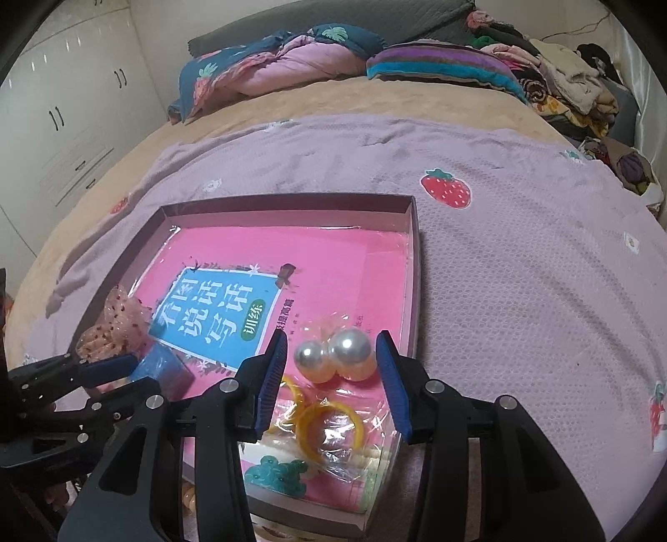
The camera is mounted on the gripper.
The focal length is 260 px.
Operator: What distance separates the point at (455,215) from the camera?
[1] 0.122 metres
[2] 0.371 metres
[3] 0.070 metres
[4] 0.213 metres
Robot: 4
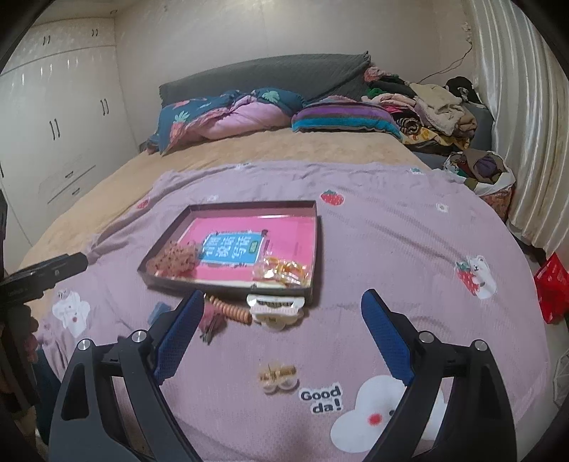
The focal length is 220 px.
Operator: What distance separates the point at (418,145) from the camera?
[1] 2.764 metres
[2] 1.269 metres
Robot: 2
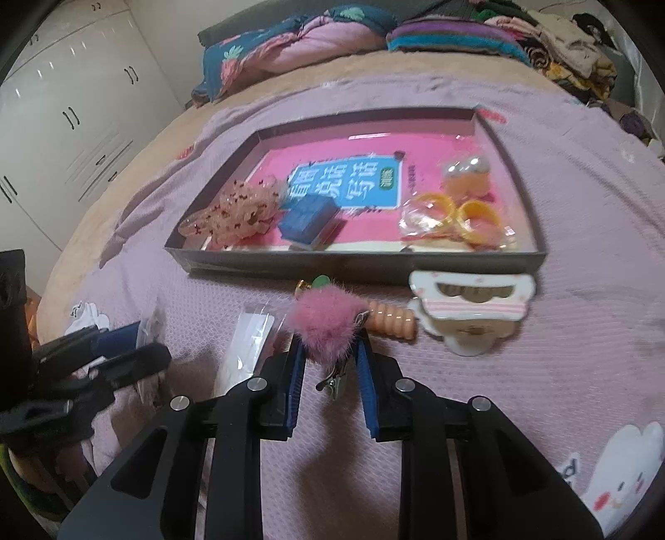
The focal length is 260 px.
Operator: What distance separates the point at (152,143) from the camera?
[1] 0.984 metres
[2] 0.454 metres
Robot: 1
